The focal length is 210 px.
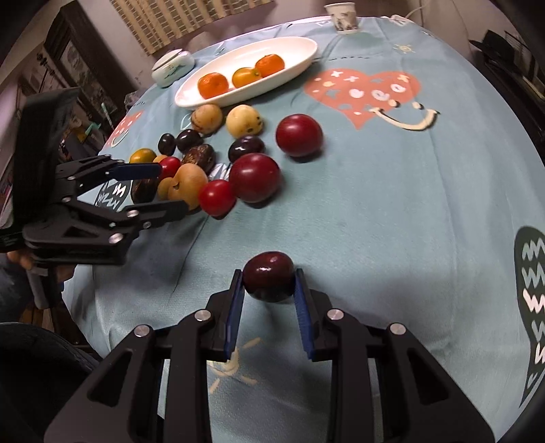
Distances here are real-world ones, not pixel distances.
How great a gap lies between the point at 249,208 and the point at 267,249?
41mm

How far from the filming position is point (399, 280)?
4.30 inches

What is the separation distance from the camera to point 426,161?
135 millimetres

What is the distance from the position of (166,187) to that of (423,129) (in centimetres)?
26.5

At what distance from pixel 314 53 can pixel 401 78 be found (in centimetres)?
12.2

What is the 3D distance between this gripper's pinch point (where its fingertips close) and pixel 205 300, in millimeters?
57

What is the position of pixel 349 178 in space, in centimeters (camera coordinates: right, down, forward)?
(6.3, -3.5, 15.4)

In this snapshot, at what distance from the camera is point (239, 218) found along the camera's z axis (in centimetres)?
17.1

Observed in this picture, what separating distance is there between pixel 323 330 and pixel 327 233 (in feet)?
0.26

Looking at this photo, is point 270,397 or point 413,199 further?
point 413,199

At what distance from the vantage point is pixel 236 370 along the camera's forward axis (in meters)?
0.11

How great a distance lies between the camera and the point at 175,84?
415 millimetres

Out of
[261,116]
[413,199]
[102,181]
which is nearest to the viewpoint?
[413,199]

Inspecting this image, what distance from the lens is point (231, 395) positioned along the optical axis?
0.10 meters

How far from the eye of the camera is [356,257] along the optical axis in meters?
0.13

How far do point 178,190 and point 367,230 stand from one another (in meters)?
0.16

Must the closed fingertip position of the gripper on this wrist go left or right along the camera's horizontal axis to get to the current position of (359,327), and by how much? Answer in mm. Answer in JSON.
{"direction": "right", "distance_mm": 33}

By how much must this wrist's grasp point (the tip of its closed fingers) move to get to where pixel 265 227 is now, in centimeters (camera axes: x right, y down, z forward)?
(-0.4, -3.3, 3.0)

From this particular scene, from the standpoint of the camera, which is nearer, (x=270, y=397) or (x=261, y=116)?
(x=270, y=397)

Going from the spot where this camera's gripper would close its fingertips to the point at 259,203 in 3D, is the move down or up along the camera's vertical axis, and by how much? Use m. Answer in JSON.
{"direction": "up", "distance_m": 0.053}

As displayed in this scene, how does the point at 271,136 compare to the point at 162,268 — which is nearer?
the point at 162,268

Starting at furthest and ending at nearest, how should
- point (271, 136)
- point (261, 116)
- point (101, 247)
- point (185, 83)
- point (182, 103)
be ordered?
1. point (185, 83)
2. point (182, 103)
3. point (261, 116)
4. point (271, 136)
5. point (101, 247)

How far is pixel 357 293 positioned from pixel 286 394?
0.08 meters

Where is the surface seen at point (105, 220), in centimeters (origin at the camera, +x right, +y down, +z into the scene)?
(-10.1, -0.1, 10.0)

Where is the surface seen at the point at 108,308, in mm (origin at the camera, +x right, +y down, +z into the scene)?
(-187, 99, 175)

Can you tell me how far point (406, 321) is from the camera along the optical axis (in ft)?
0.31

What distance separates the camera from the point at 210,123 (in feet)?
0.74
